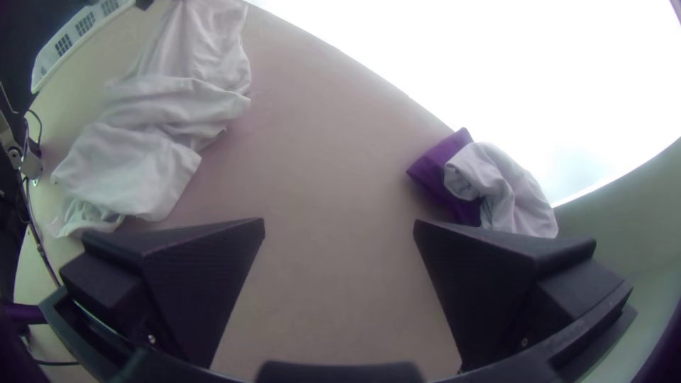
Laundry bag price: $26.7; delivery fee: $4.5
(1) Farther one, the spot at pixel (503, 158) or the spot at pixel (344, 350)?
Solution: The spot at pixel (503, 158)
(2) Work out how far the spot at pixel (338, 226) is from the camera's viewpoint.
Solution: About 34.9 cm
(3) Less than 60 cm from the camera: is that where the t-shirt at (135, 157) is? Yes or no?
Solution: Yes
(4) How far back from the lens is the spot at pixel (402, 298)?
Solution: About 32.6 cm
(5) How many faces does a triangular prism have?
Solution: Five faces.
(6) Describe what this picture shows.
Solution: Seen between two black gripper fingers, a pale tabletop holds a rumpled white cloth on the left and a smaller purple and white cloth bundle on the right, beside a bright white area.
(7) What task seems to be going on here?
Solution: Probably handling or folding laundry.
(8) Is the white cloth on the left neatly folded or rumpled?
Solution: It is rumpled.
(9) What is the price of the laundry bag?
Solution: $26.7
